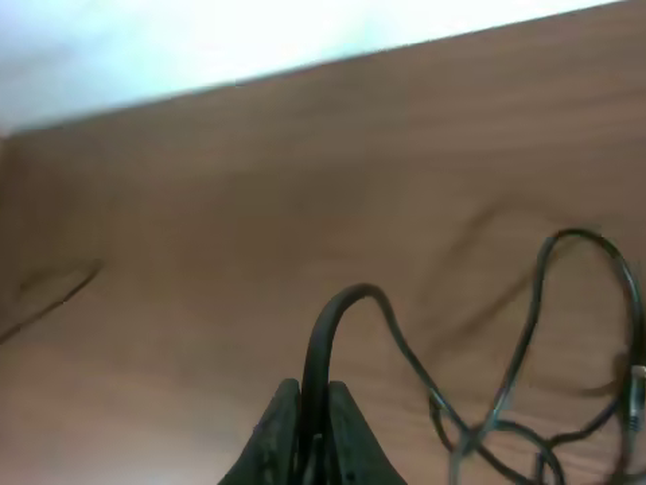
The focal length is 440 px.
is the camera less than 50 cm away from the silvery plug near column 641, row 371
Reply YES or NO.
YES.

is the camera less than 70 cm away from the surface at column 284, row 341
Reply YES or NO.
YES.

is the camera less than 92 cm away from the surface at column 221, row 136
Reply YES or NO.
YES.

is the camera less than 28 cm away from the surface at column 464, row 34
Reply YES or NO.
NO.

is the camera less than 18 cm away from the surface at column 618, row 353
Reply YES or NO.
NO.

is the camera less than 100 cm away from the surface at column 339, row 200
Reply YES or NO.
YES.

